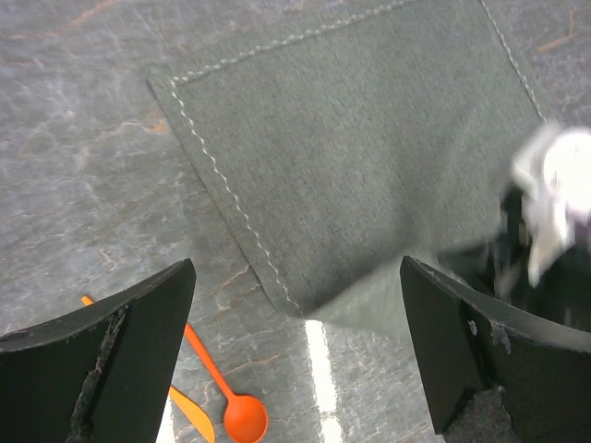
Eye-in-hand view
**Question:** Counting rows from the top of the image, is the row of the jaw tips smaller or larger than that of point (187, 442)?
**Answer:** The row number is smaller for the jaw tips.

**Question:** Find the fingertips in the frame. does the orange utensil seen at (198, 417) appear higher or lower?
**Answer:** The orange utensil seen at (198, 417) is lower in the frame.

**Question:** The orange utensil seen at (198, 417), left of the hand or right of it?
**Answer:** left

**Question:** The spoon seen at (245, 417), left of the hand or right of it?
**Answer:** left

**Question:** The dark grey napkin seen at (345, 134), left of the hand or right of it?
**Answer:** right

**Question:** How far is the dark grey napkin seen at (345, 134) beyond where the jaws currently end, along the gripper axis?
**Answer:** About 276 millimetres along the axis.

